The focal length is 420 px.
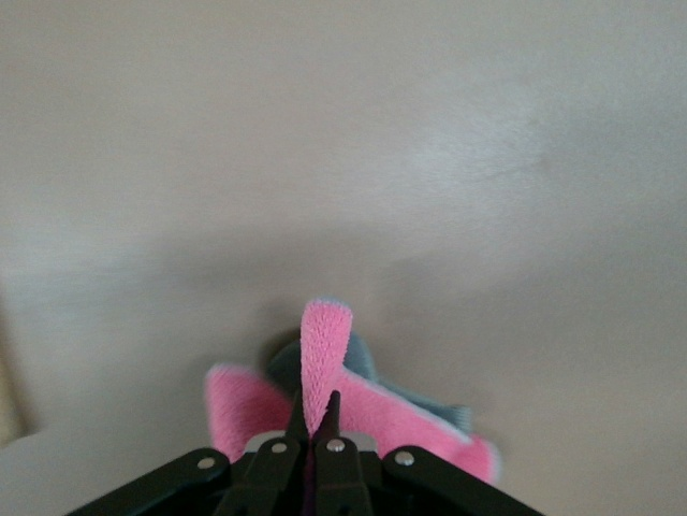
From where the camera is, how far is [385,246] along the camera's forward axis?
9.16 inches

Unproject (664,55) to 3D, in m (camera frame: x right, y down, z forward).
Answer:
(0.173, -0.111, 0.224)

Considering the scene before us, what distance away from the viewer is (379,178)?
229mm

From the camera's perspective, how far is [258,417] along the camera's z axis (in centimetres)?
16.6

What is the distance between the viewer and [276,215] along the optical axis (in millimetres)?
230

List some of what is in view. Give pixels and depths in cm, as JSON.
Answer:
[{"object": "cloth", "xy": [324, 348], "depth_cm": 15.1}]

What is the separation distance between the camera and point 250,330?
0.237 meters

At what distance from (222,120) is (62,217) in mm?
105

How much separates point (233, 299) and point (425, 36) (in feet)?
0.584

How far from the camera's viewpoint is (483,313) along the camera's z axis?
23.7cm

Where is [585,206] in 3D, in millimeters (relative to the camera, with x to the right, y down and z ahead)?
(134, -30, 232)

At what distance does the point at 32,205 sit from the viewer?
22.8cm

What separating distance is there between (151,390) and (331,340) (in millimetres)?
145

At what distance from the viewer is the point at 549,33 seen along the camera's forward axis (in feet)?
0.728

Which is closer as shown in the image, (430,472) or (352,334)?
(430,472)

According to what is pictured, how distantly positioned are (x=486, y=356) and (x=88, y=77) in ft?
0.884

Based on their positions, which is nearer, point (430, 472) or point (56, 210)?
point (430, 472)
